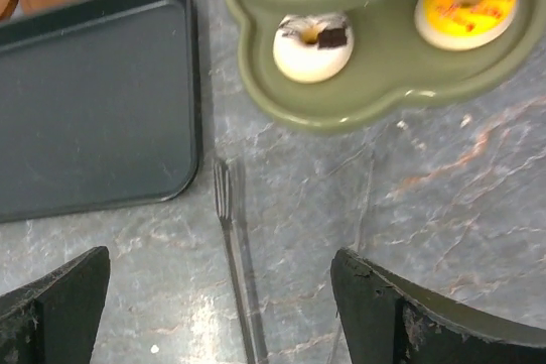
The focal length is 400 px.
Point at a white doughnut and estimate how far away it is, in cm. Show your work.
Position in the image: (311, 45)
Endpoints: (273, 50), (352, 46)
Size in pixels = √((352 - 273)² + (50 - 46)²) = 79 px
Actual size ≈ 6.7 cm
Distance from the camera = focal length · actual size / size in pixels = 400 · 6.7 / 79 = 33.9 cm
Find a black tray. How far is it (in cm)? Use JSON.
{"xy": [62, 109], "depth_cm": 43.7}
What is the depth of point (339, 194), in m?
0.332
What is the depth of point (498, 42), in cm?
30.6
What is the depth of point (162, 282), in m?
0.364
